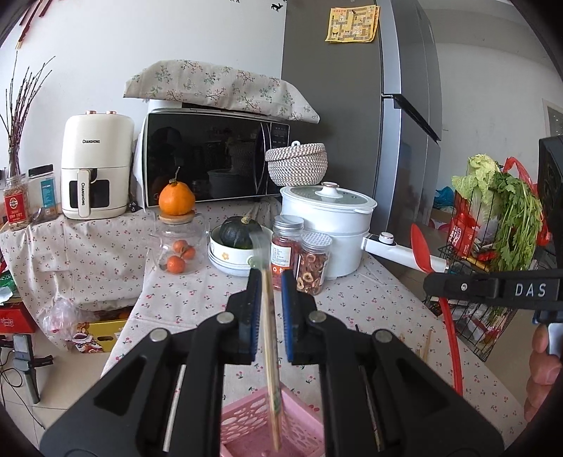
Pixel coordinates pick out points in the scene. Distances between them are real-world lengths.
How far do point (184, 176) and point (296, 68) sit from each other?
0.73m

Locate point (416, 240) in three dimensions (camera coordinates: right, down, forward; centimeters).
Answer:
(12.4, 1.6, 15.7)

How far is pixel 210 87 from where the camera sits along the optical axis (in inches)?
18.37

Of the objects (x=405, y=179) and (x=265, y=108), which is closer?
(x=265, y=108)

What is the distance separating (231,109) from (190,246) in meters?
0.38

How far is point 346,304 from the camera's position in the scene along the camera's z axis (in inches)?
15.35

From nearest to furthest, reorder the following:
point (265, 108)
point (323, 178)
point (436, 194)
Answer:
1. point (265, 108)
2. point (323, 178)
3. point (436, 194)

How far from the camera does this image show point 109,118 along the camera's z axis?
1.313 ft

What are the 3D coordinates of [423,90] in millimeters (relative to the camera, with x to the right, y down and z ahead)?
(648, -561, 628)

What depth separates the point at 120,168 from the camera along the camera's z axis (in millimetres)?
476

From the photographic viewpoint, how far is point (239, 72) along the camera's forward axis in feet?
1.62

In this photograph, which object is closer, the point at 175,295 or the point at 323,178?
the point at 175,295

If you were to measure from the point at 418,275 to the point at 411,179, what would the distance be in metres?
0.63

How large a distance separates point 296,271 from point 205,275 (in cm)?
19.7

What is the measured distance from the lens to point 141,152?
45.9 cm

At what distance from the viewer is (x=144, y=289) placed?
367 mm
